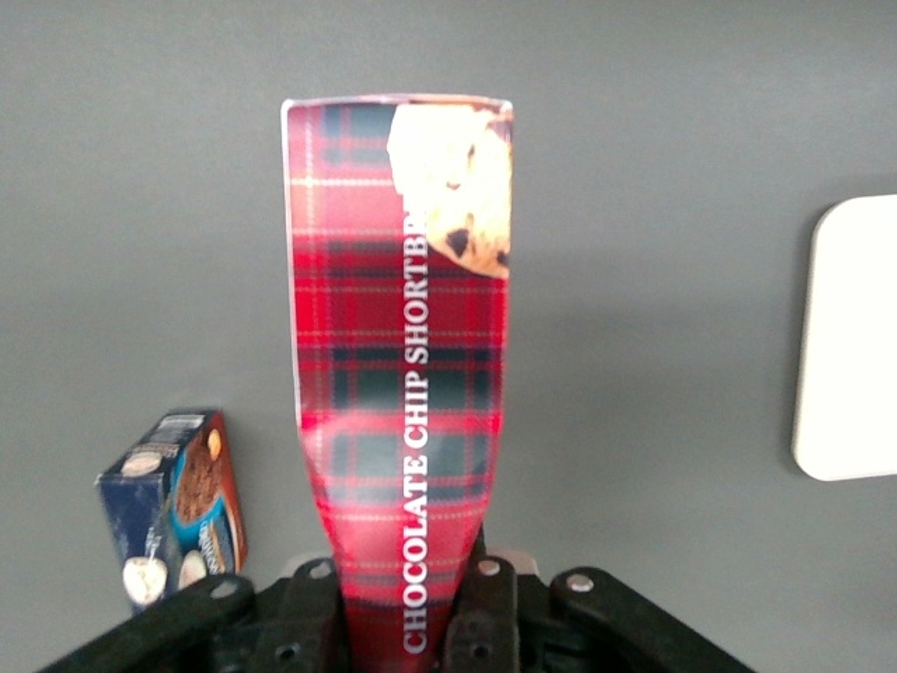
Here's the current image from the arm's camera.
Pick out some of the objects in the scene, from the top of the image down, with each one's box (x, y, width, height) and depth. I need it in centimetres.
1. white rectangular object: [793, 195, 104, 286]; 51.9 cm
2. small blue snack box: [97, 409, 151, 202]; 38.9 cm

